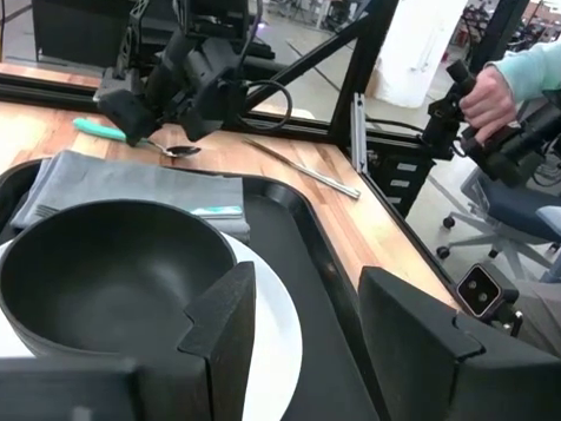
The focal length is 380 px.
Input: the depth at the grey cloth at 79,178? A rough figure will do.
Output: approximately 45 centimeters
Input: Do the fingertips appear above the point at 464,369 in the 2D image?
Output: yes
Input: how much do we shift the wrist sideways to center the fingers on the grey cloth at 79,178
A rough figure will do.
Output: 24 centimeters to the left
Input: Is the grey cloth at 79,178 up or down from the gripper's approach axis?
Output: down
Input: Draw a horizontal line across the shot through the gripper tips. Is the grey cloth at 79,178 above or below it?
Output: above
